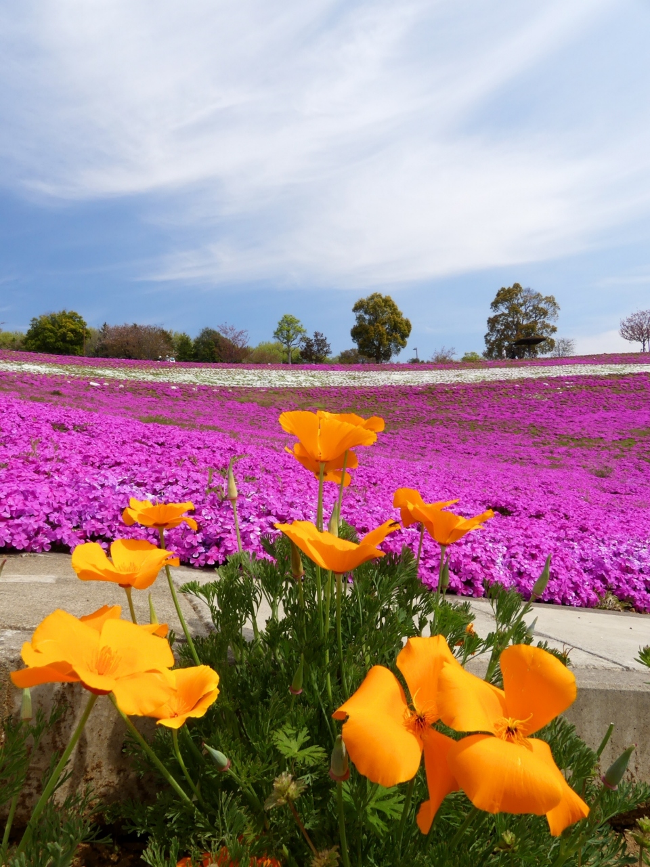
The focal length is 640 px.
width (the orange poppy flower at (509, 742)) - 3 inches
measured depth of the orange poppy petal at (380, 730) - 10 inches
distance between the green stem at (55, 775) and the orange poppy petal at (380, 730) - 5 inches
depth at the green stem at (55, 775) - 10 inches
